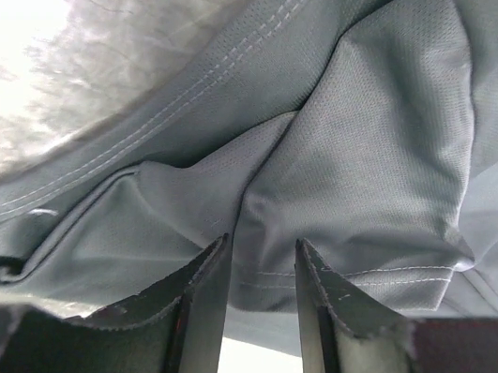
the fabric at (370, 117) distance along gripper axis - 4 centimetres.
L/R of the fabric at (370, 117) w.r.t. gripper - Right.
